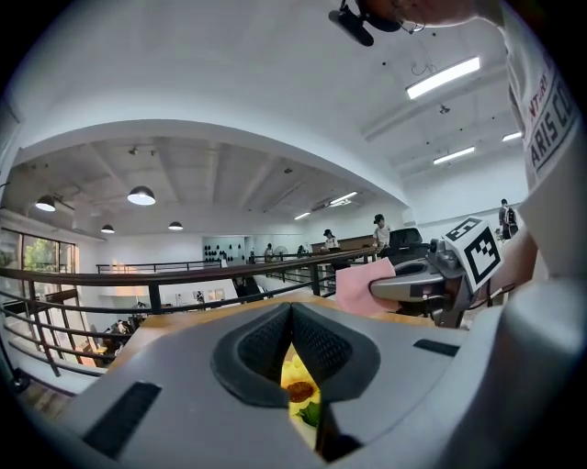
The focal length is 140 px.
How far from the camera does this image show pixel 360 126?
238.5 centimetres

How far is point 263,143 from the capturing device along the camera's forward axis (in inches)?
46.23

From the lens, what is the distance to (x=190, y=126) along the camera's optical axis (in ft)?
2.549

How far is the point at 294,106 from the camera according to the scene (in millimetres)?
1488

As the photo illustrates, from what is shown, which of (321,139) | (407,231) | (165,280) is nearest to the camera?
(165,280)

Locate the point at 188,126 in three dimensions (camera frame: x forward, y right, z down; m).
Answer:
(0.770, -0.828, -0.870)

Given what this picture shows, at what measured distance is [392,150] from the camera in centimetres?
282.9

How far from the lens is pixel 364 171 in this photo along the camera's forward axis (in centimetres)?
213.3

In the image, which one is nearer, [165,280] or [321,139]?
[165,280]

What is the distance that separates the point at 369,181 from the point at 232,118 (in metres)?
2.217

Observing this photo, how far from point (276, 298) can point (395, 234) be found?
1244 mm

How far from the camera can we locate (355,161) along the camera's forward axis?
2.040 meters

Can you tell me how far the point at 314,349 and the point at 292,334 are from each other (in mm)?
27

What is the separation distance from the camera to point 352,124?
7.739ft

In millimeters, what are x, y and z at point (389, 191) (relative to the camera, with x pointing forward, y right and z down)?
(2773, 2229, -998)

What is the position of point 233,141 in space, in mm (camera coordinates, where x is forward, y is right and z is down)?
(1077, -545, -858)

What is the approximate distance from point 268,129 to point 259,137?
0.509 feet

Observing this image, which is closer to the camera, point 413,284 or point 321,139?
point 413,284

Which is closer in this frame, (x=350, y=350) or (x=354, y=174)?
(x=350, y=350)

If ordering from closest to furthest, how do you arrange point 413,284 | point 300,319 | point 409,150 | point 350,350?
1. point 350,350
2. point 300,319
3. point 413,284
4. point 409,150

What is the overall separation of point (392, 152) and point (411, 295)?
435.7 cm

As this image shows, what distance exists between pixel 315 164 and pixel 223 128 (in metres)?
1.114

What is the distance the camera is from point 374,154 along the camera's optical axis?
8.978 feet
